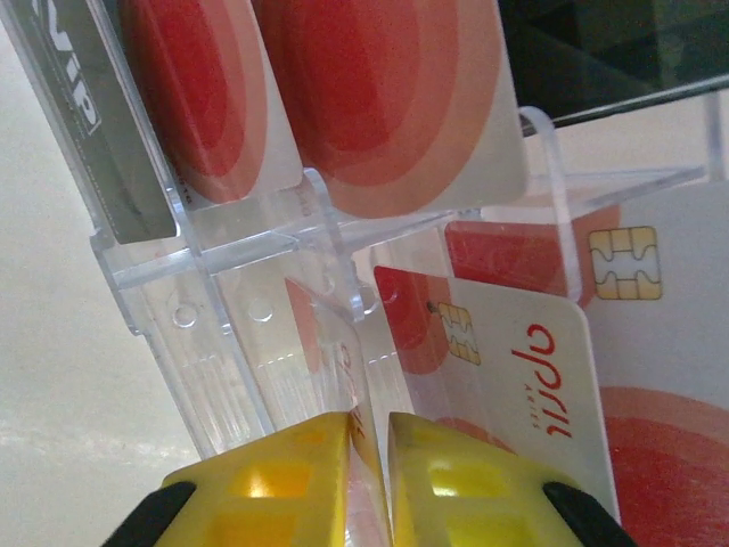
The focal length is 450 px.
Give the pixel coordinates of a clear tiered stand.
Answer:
(228, 296)

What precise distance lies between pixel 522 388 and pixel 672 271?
27mm

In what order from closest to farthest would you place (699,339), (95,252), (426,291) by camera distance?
(699,339) → (426,291) → (95,252)

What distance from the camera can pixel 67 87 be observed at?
0.345ft

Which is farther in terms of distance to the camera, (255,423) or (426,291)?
(255,423)

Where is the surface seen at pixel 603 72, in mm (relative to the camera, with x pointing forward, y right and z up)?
(53, 29, 24)

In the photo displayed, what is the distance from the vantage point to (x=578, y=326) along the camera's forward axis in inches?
2.26

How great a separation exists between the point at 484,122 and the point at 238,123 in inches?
1.71

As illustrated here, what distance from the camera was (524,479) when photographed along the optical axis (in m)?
0.07

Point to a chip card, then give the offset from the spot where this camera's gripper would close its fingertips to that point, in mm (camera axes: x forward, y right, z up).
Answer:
(501, 365), offset (-21, 22, 19)

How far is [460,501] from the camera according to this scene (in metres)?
0.06

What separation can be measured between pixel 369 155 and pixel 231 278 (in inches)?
2.89

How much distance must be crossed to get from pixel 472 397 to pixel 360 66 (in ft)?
0.20

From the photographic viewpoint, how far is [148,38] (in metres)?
0.09

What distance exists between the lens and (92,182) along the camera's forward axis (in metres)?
0.12

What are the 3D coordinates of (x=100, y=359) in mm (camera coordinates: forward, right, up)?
(138, -81, -27)

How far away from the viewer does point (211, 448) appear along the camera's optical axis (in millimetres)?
151

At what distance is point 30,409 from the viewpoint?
136 mm

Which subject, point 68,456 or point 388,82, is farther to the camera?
point 68,456
